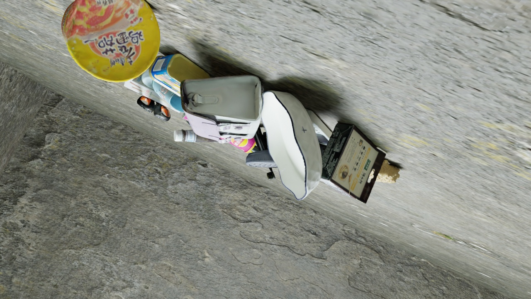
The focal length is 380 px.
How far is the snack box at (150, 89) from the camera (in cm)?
100.9
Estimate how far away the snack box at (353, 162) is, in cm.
73.2
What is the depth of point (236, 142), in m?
1.025
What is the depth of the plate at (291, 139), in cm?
69.4
